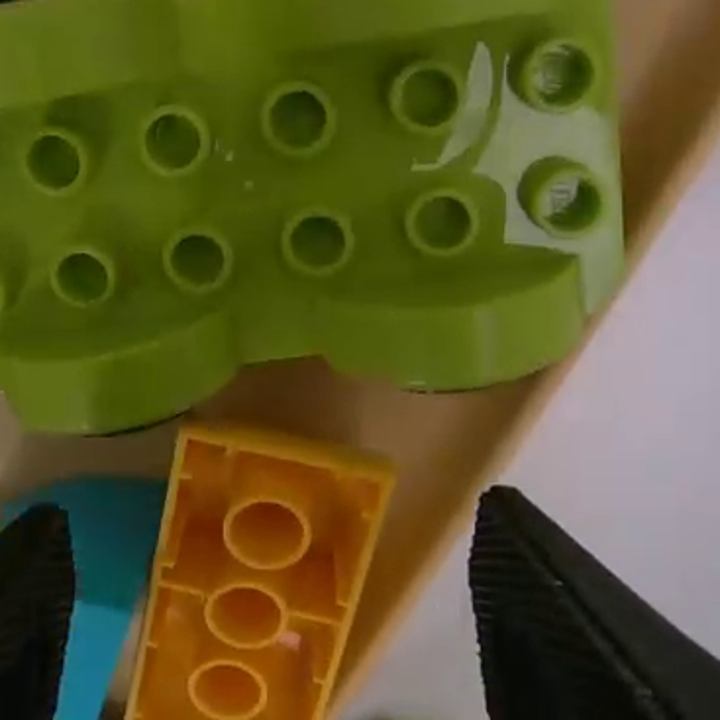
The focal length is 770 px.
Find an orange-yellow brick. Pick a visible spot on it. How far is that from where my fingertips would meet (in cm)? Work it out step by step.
Where the fingertips would meet: pixel (260, 540), depth: about 9.5 cm
Orange-yellow brick: pixel (244, 618), depth: about 12.2 cm
Ahead = object depth - fingertip depth = 12.2 - 9.5 = 2.7 cm
Right of the fingertips: about -0.2 cm
Down from the fingertips: about 2.2 cm
Straight-line distance = sqrt(ahead^2 + right^2 + down^2) = sqrt(2.7^2 + (-0.2)^2 + 2.2^2) = 3.5 cm
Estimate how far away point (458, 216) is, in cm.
9.8
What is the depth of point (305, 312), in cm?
10.5
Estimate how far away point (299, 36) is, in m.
0.092
